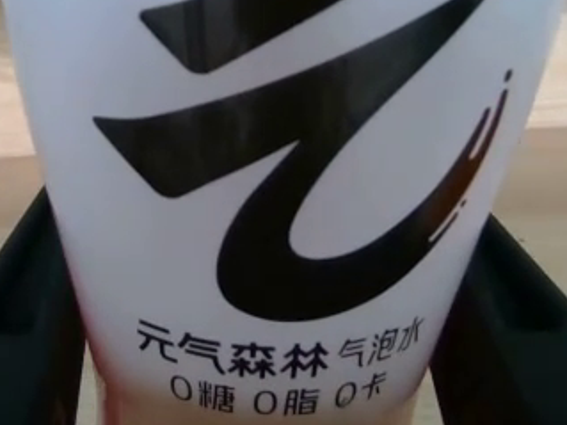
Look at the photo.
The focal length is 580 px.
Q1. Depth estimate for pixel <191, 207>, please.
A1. 64 mm

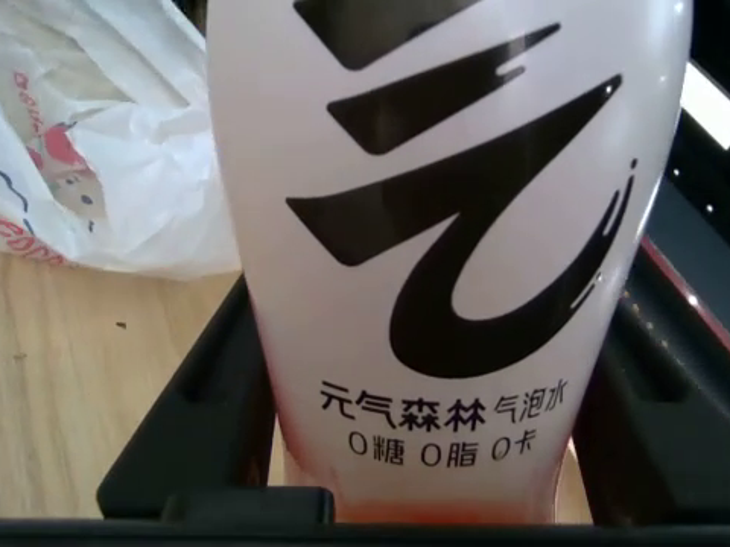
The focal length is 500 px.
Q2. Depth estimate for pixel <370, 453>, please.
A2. 77 mm

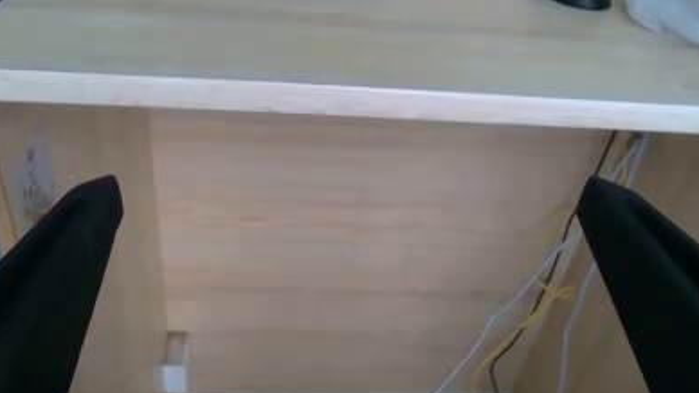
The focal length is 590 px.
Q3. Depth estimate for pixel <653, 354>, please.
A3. 109 mm

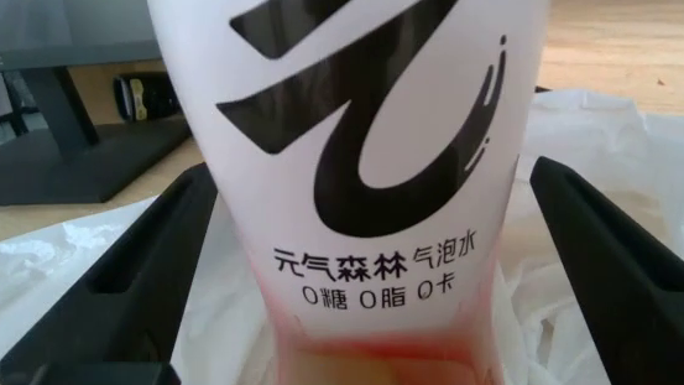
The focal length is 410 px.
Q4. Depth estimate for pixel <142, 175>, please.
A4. 352 mm

